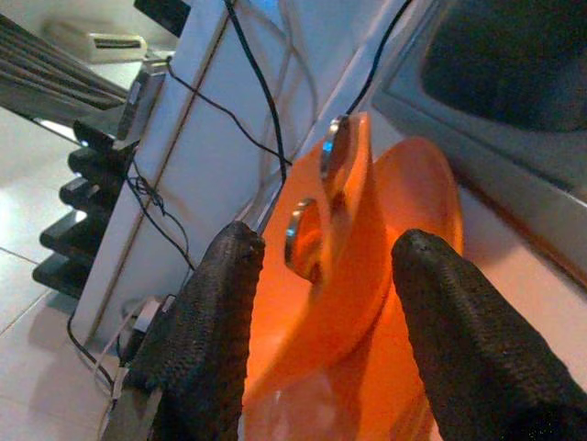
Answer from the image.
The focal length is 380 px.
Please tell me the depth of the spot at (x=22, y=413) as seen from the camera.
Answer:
roughly 56.6 centimetres
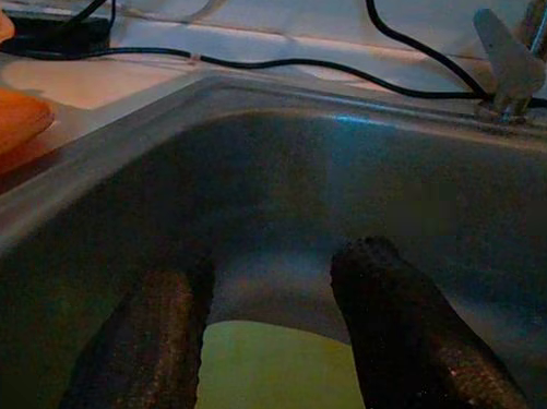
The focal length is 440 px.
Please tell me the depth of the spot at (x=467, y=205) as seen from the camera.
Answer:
roughly 36.3 centimetres
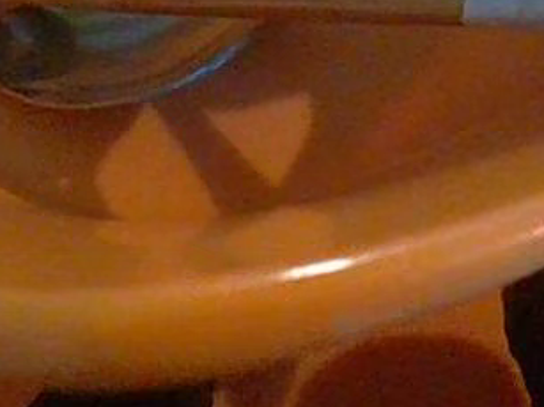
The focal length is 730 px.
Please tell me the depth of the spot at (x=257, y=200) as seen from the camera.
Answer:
roughly 11.6 centimetres
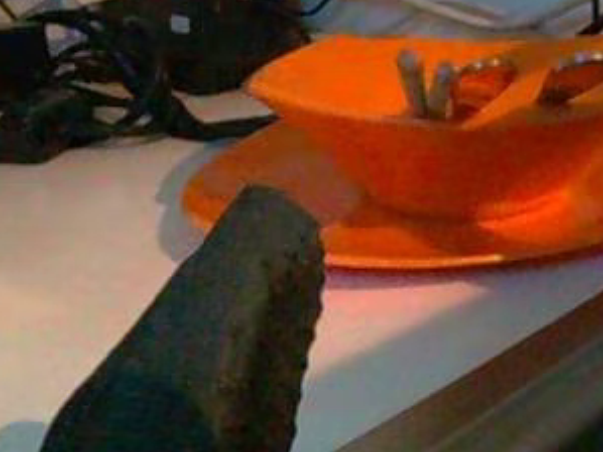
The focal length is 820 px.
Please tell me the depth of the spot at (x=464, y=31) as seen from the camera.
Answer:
roughly 52.2 centimetres
